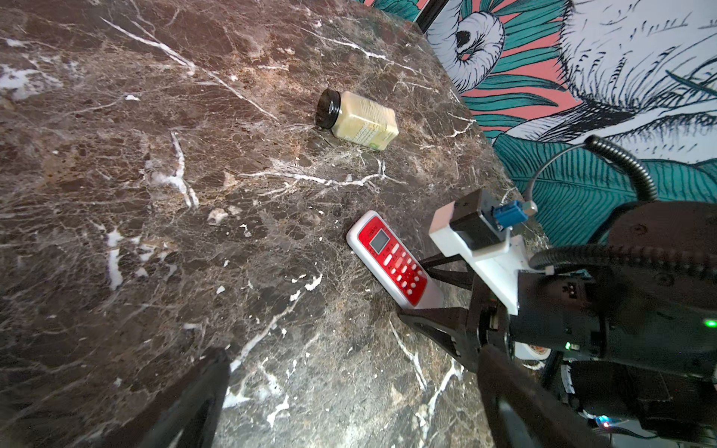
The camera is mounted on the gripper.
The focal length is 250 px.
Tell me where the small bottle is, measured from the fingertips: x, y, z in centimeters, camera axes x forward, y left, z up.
[21.3, -0.9, 16.2]
